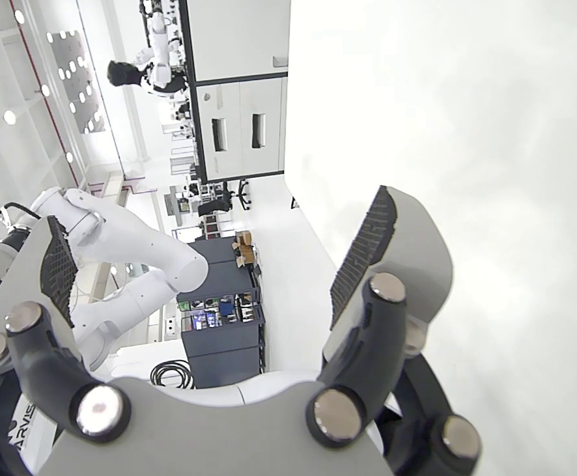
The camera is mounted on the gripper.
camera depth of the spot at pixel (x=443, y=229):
34 centimetres
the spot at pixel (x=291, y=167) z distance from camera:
75 centimetres
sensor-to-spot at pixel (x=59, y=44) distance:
448 centimetres
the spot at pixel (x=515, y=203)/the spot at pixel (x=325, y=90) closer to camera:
The spot at pixel (x=515, y=203)
